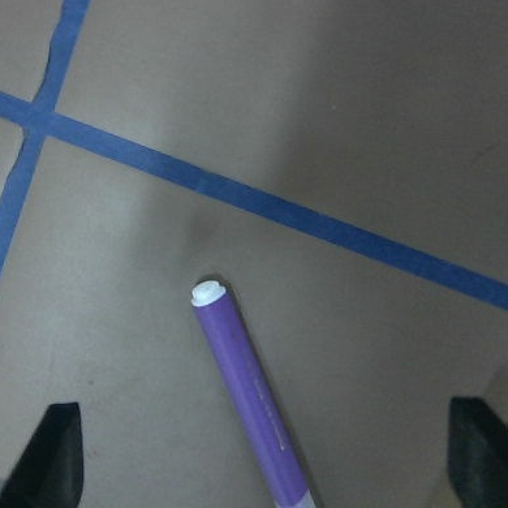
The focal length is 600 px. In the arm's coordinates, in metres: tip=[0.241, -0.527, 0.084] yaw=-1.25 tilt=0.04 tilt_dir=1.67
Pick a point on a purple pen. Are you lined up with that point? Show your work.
Purple pen: at (215, 309)
Going straight down, the gripper lands at: (254, 312)
Offset right in the picture: about -0.015 m
Offset up in the picture: about 0.005 m
Picture right, in the arm's axes = (cos(yaw), sin(yaw)) = (cos(-1.25), sin(-1.25)) = (0.315, -0.949)
Picture up, in the arm's axes = (-sin(yaw), cos(yaw)) = (0.949, 0.315)
Move = offset right * picture right + offset up * picture up = -0.015 * (0.315, -0.949) + 0.005 * (0.949, 0.315) = (0.000, 0.016) m
Target = tip + move = (0.241, -0.527) + (0.000, 0.016) = (0.241, -0.511) m
Distance to move = sqrt(0.000^2 + 0.016^2) = 0.016 m
Lined up (within 0.02 m)? 0.016 < 0.02, so yes
